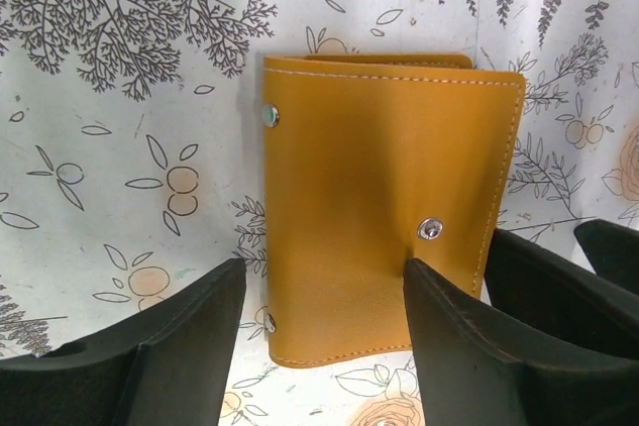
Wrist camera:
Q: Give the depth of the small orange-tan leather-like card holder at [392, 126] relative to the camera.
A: Around 12.5cm
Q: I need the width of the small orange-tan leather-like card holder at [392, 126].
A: Around 7.9cm
